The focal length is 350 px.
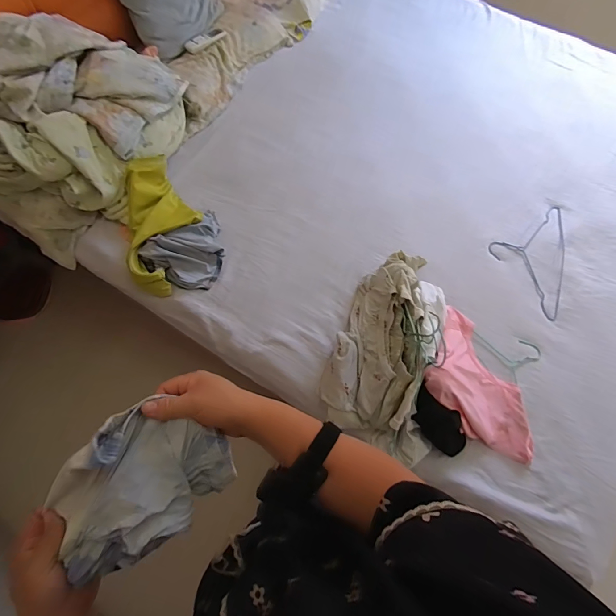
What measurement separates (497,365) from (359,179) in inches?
26.46

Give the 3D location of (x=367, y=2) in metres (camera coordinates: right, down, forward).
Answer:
(0.250, -1.296, 1.496)

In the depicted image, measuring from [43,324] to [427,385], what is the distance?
5.435ft

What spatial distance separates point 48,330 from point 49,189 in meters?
0.897

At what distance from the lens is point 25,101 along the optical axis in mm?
876

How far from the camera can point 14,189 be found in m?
0.965

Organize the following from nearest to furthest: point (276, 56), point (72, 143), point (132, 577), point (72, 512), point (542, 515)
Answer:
point (72, 512) → point (132, 577) → point (542, 515) → point (72, 143) → point (276, 56)

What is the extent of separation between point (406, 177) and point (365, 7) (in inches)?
36.52

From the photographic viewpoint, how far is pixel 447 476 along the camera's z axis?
824 mm

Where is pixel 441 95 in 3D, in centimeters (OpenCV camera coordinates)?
(49.7, -79.1, 131.4)

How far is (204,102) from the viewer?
3.915 feet

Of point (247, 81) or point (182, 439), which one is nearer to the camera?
point (182, 439)

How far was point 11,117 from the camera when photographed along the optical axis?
879 mm

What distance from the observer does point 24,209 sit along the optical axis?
0.969 metres

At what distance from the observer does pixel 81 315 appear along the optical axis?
65.85 inches

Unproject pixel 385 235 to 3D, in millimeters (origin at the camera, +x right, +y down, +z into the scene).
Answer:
(233, -221, 1069)

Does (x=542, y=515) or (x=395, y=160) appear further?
(x=395, y=160)

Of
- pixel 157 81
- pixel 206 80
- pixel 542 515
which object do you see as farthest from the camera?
pixel 206 80

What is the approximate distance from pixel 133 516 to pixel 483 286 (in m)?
0.983

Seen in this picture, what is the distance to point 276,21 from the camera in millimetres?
1336

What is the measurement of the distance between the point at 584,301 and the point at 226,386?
3.531 feet

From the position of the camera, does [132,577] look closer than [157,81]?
Yes

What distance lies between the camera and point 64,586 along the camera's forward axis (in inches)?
14.08
